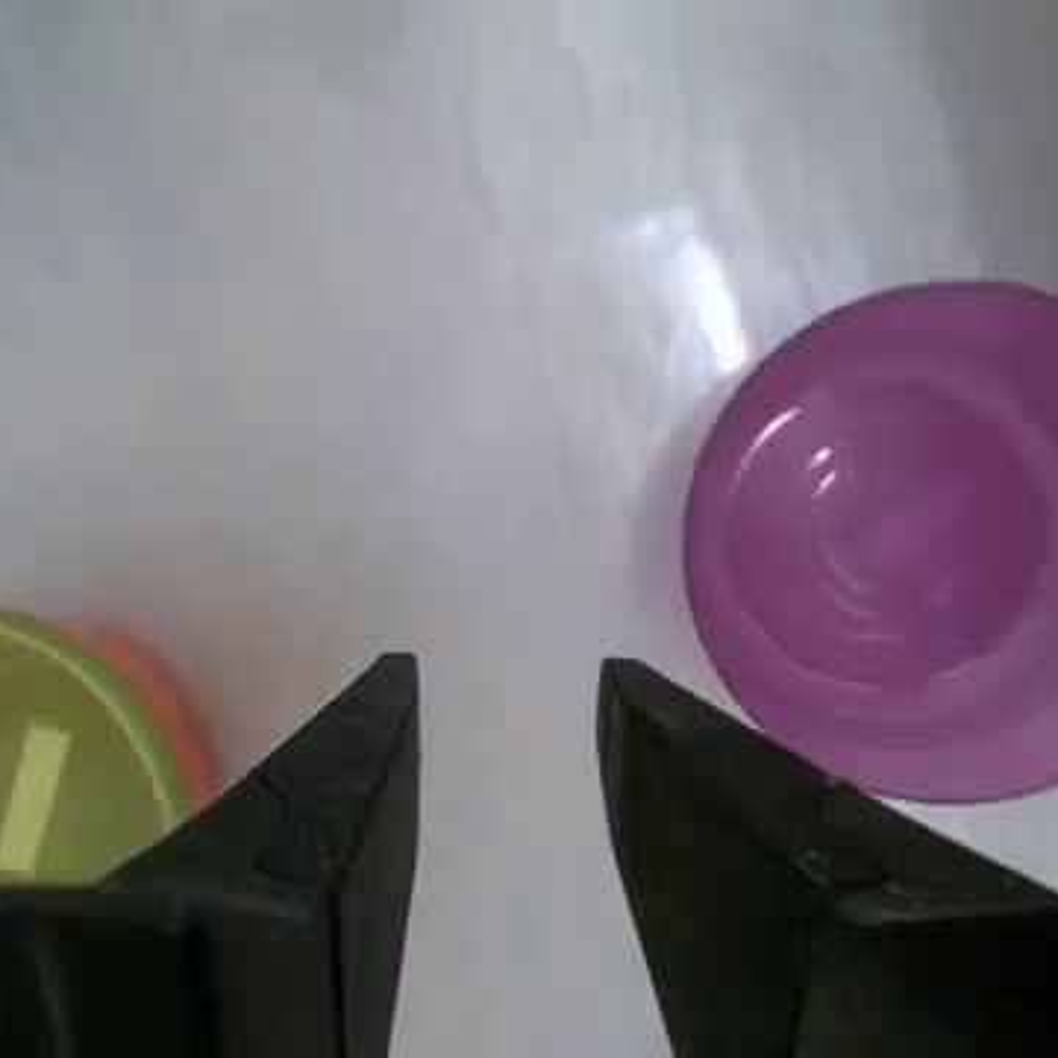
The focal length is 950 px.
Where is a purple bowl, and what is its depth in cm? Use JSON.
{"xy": [962, 536], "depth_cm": 25.0}
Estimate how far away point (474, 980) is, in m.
0.279
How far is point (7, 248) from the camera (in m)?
0.283
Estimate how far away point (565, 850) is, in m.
0.274
